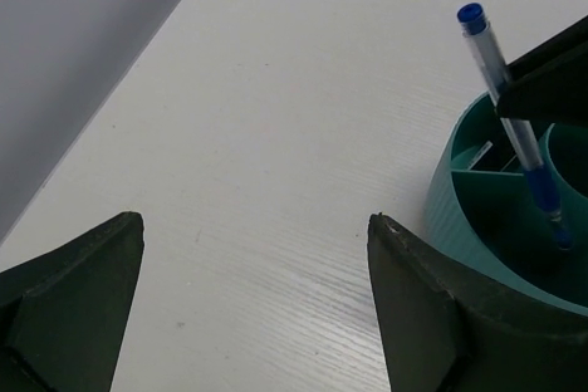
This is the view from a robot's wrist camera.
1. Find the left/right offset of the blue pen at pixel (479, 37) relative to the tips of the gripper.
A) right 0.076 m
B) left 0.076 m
A) right 0.076 m
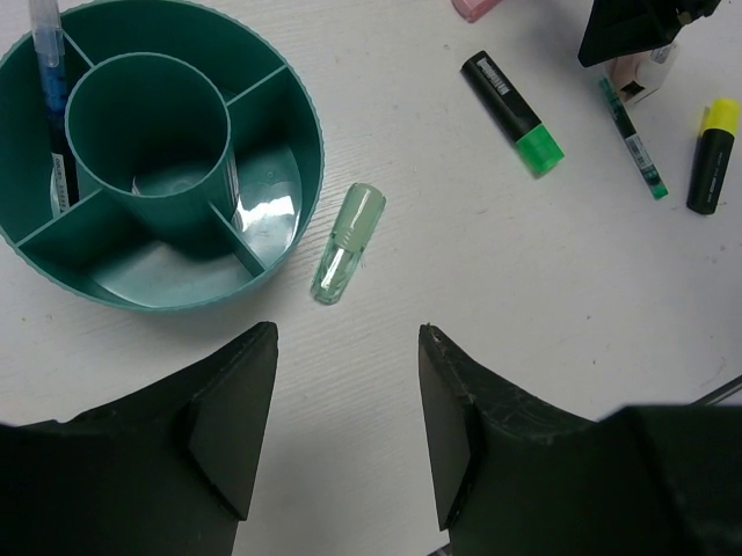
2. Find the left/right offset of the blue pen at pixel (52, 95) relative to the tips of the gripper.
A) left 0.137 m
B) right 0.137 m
A) left 0.137 m
